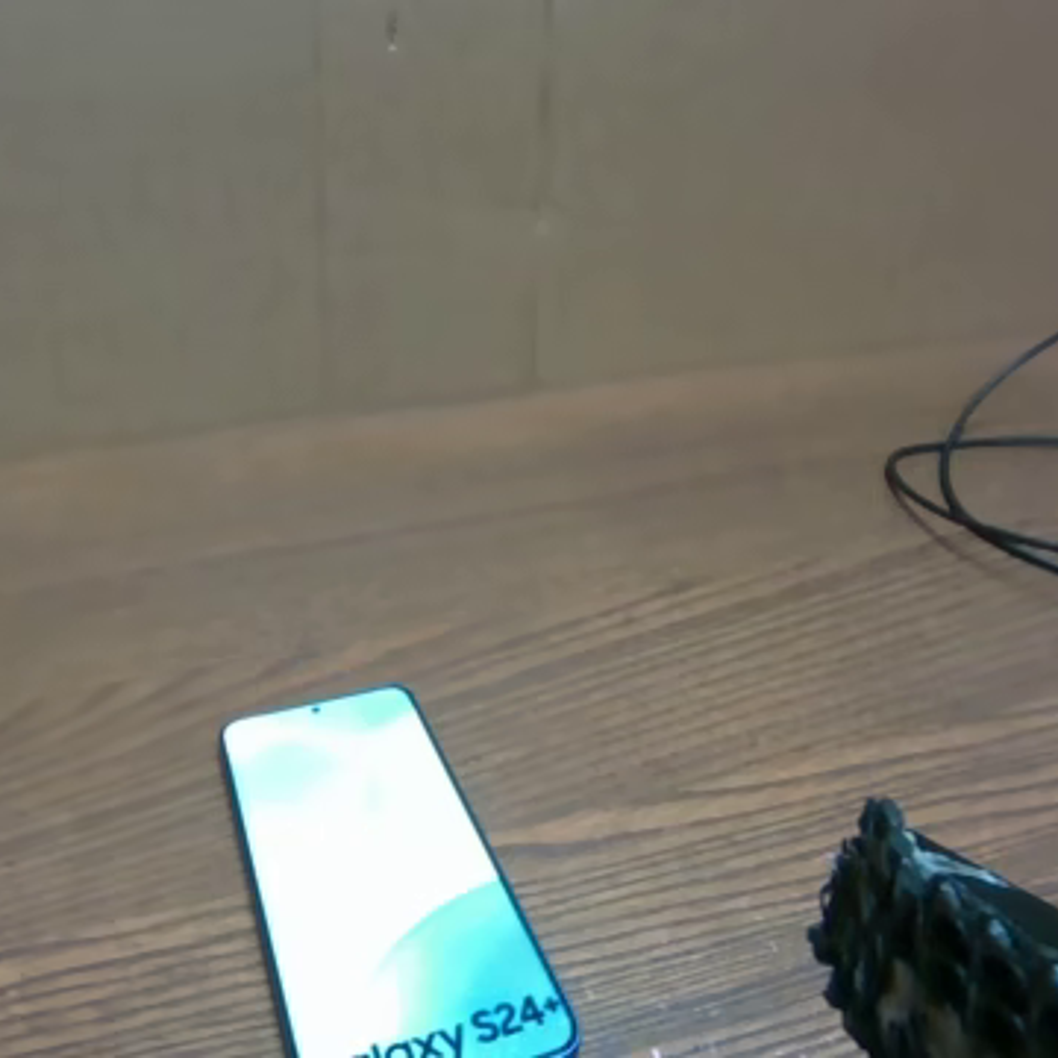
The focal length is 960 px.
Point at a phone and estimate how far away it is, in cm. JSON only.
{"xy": [412, 974], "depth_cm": 26.6}
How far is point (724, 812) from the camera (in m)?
0.328
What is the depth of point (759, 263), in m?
0.676
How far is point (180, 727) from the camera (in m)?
0.369
